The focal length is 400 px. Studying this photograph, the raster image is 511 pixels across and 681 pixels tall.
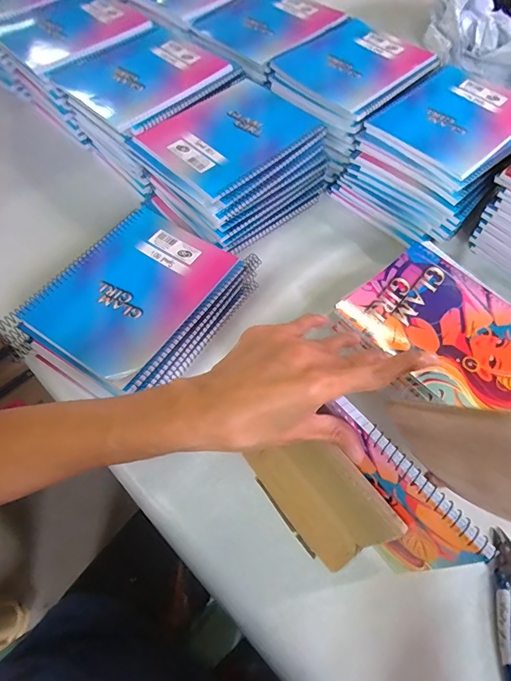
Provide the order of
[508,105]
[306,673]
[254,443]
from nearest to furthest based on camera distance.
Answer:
[254,443] → [306,673] → [508,105]

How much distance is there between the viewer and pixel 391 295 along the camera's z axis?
443 millimetres

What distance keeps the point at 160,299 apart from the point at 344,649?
36.8 cm

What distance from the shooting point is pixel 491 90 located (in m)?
0.56

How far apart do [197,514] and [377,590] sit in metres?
0.18

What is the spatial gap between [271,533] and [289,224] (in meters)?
0.40

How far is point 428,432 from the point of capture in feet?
0.74

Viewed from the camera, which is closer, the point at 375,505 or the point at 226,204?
the point at 375,505

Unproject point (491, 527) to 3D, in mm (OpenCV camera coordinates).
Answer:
(227, 180, 388)

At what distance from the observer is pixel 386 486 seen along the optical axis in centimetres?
28.2

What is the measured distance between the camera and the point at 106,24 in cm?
62.5

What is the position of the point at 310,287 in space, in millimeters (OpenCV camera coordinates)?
(72, -69, 523)

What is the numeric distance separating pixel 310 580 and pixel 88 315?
33.6 centimetres

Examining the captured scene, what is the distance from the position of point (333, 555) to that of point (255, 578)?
0.07 meters

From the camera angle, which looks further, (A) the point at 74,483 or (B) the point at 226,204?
(A) the point at 74,483

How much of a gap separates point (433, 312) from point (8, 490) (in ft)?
1.37

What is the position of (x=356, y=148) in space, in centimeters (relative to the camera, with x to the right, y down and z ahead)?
(13.8, -26.1, 54.7)

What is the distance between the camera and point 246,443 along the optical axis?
249 millimetres

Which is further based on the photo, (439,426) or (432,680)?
(432,680)

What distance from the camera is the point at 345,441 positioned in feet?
0.91

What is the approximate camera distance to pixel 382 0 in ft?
3.17

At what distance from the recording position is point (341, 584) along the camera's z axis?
35.8 cm

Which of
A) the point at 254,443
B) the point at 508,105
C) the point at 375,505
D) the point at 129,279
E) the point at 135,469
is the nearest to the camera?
the point at 254,443
